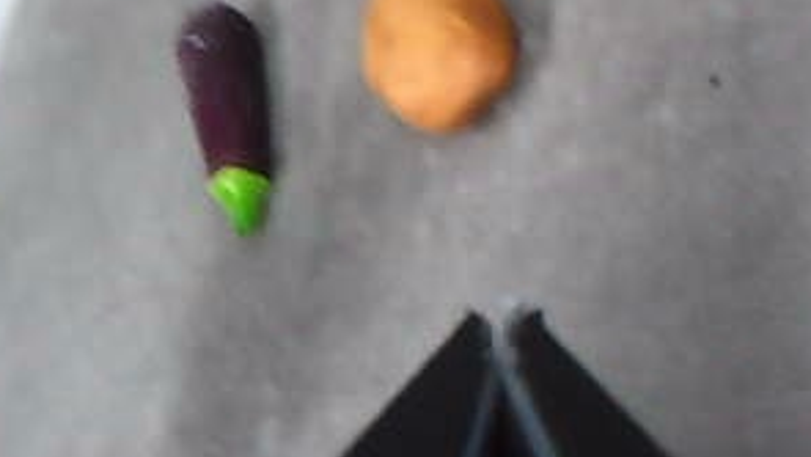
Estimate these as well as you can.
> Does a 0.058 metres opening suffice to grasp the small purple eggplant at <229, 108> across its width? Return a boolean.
True
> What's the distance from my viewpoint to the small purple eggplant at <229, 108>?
0.643 metres
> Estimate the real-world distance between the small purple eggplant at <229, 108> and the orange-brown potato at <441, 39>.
0.194 metres
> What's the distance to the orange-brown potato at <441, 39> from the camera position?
0.491 metres
